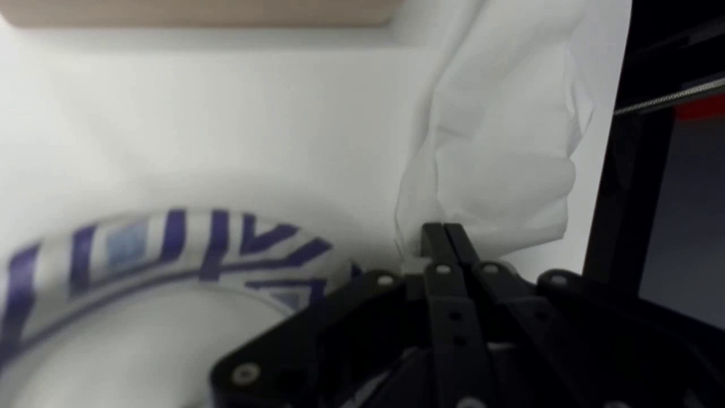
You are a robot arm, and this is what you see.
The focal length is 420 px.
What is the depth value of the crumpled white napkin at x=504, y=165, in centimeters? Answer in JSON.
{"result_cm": 18}
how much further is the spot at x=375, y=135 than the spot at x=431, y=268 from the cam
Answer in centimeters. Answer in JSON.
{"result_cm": 5}
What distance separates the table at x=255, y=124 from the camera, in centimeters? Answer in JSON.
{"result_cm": 15}
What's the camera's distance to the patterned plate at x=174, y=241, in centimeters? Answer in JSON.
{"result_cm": 14}
